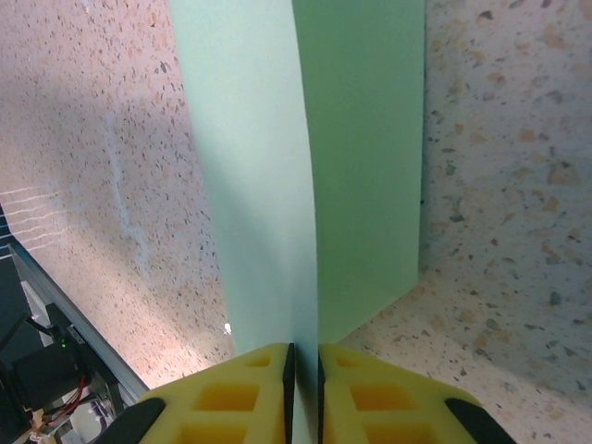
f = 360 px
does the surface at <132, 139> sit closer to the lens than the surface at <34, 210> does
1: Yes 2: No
1
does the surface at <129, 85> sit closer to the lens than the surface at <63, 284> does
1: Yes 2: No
1
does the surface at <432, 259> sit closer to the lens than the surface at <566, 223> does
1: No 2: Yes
1
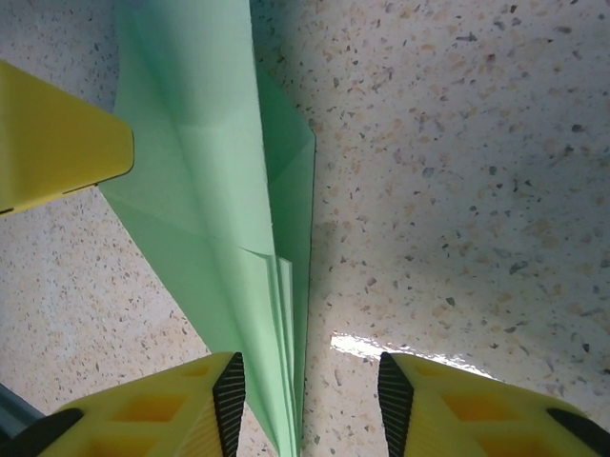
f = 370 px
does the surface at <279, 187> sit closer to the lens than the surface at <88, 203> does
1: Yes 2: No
1
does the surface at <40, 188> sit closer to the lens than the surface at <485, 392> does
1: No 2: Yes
1
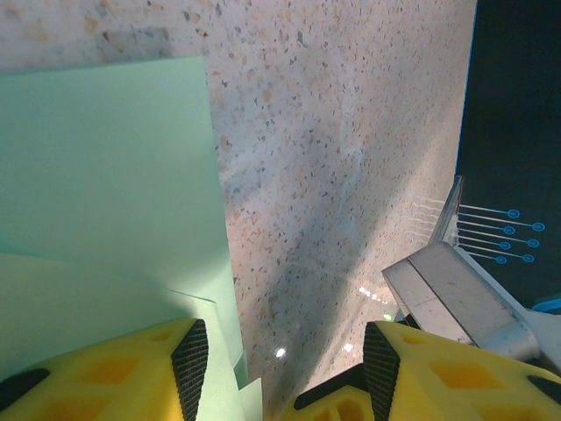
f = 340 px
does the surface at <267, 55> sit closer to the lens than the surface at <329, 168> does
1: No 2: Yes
2
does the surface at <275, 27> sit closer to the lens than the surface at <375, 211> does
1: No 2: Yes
2
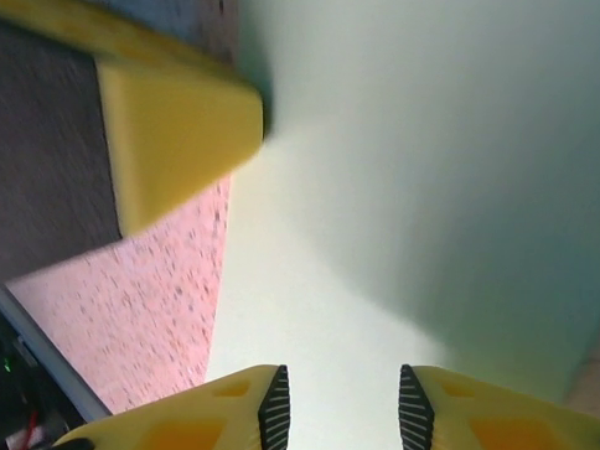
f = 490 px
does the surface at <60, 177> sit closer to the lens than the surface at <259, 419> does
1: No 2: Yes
1
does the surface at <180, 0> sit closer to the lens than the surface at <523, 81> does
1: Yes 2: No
2
